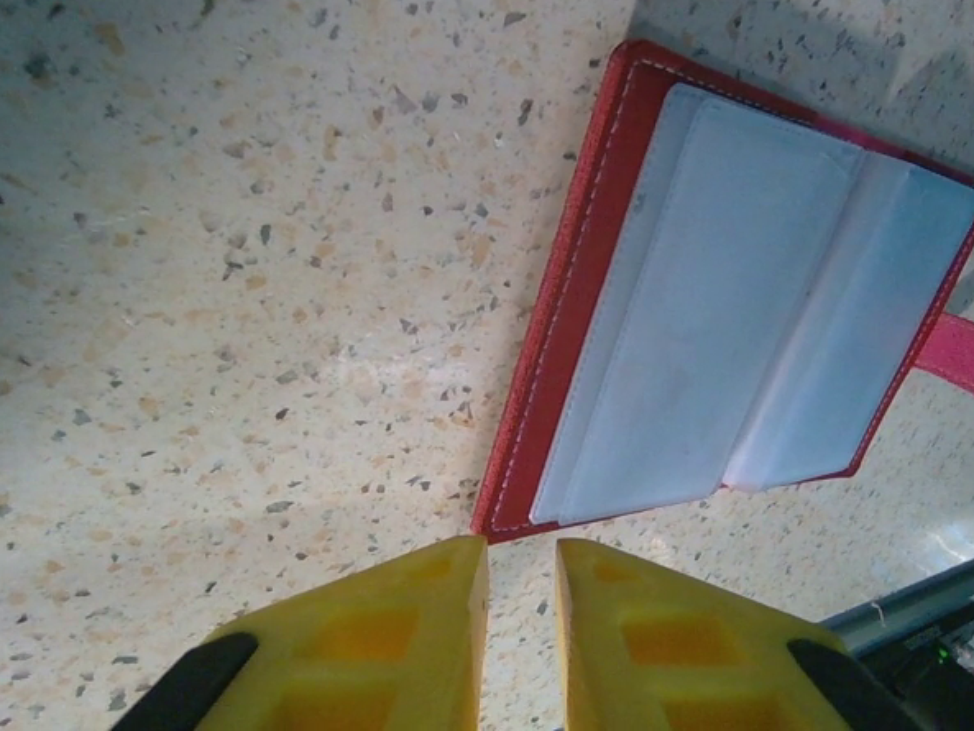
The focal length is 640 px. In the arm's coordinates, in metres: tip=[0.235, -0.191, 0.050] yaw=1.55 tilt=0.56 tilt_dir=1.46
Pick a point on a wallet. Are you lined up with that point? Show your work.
Wallet: pixel (759, 258)
Spot straight below the gripper: (409, 424)
Error right in the image ≈ 0.080 m
Error up in the image ≈ 0.020 m
Image right, in the arm's axes = (cos(yaw), sin(yaw)) = (cos(1.55), sin(1.55)) = (0.021, 1.000)
Image up, in the arm's axes = (-sin(yaw), cos(yaw)) = (-1.000, 0.021)
Move = error right × image right + error up × image up = 0.080 × (0.021, 1.000) + 0.020 × (-1.000, 0.021) = (-0.018, 0.080) m
Target = tip + move = (0.235, -0.191) + (-0.018, 0.080) = (0.217, -0.111) m
Length of the move = √((-0.018)² + 0.080²) = 0.082 m
Lined up (within 0.02 m)? 0.082 ≥ 0.02, so no
